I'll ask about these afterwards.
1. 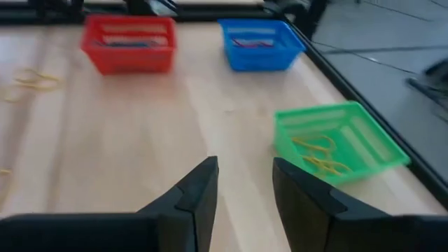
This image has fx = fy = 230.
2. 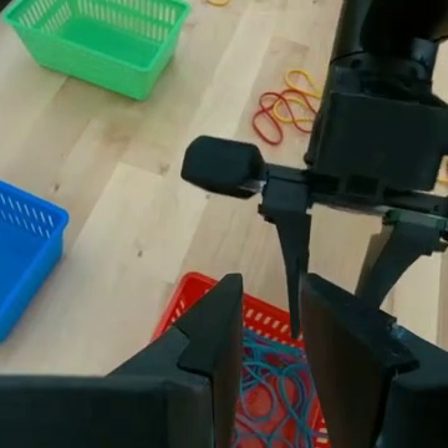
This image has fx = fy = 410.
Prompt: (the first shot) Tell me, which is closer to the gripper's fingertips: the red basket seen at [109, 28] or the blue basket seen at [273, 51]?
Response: the blue basket

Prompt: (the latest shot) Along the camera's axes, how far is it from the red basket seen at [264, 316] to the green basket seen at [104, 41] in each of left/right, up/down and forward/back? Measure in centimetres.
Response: left 16.9 centimeters / up 27.7 centimeters / forward 14.8 centimeters

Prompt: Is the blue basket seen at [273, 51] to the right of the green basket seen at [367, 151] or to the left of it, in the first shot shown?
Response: left

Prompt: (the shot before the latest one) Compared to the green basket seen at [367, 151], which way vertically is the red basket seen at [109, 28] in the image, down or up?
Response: up

